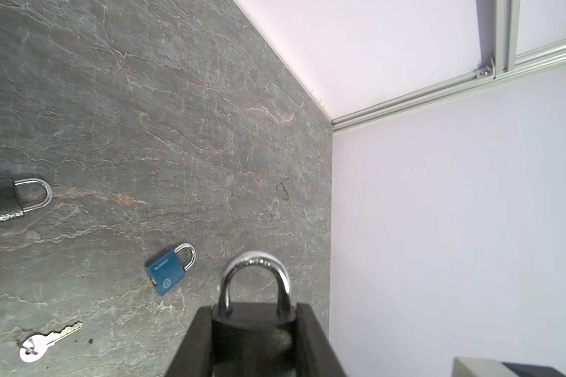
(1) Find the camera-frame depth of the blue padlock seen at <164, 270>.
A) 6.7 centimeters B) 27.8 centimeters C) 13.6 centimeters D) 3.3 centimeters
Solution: B)
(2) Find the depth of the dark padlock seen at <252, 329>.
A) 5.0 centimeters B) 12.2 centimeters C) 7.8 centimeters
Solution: C)
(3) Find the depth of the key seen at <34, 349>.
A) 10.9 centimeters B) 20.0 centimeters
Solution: B)
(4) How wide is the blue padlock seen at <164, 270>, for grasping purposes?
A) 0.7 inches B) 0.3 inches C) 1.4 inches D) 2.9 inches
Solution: C)
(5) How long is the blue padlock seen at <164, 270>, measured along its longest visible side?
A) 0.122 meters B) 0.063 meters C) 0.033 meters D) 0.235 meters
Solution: B)
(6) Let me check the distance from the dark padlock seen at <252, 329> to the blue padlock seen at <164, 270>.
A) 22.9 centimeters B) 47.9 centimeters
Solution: A)
